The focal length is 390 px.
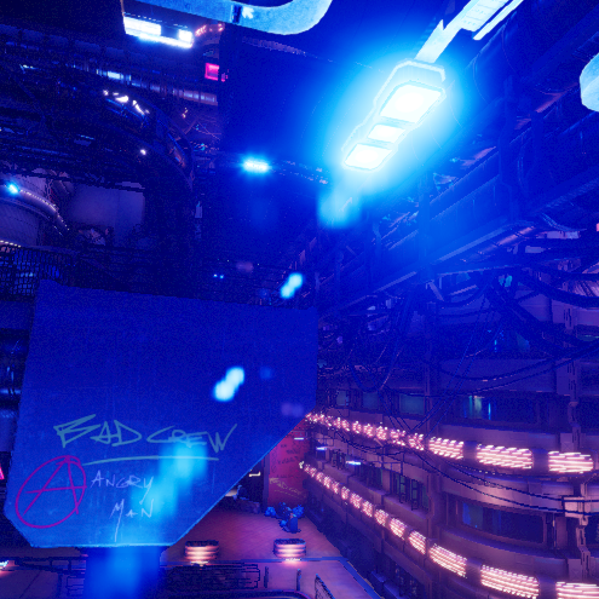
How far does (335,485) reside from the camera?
27.8m

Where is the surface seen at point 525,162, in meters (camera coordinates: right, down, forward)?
(3.51, -2.11, 6.65)

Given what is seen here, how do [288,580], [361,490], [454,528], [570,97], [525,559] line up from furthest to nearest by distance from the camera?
[361,490] → [288,580] → [454,528] → [525,559] → [570,97]

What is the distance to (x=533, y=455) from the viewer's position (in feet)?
51.1

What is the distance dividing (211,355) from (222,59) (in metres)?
6.74

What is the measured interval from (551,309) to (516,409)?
4532 millimetres

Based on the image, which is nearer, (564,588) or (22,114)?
(564,588)

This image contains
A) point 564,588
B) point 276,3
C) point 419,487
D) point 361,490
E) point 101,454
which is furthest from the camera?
point 361,490

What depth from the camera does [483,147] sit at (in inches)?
346

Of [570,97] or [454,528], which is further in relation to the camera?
[454,528]

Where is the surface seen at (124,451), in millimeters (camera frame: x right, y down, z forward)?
(-4298, 3732, 8820)

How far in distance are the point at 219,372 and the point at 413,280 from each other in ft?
18.3

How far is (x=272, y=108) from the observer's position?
11404 mm

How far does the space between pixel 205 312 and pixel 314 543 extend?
2567 centimetres

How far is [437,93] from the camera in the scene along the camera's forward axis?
6.59ft

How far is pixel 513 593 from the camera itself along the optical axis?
14835 millimetres

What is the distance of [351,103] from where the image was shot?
11178mm

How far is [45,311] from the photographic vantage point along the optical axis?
8993 mm

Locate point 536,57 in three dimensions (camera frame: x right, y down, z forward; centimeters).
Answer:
(379, -388, 700)

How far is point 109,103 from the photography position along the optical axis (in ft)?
52.6

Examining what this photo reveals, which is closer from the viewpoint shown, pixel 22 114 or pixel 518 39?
pixel 518 39

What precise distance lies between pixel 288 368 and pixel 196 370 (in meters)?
2.48

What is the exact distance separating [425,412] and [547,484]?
5.71 m
